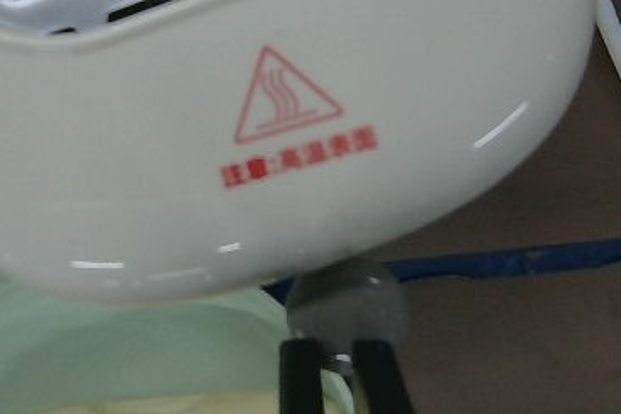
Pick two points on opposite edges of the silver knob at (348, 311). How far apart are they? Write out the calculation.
Physical size ~ 2.1 cm
Opposite edges: (307, 337), (397, 281)
Apparent size = sqrt((397 - 307)**2 + (337 - 281)**2) = 106 px
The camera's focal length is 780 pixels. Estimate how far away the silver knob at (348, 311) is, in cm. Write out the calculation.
Depth = focal length * physical size / apparent size = 780 * 2.1 / 106 = 15.5 cm
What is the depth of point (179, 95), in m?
0.125
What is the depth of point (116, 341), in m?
0.287
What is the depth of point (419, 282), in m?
0.283
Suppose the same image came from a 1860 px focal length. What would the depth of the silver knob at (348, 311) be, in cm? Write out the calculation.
Depth = focal length * physical size / apparent size = 1860 * 2.1 / 106 = 36.8 cm
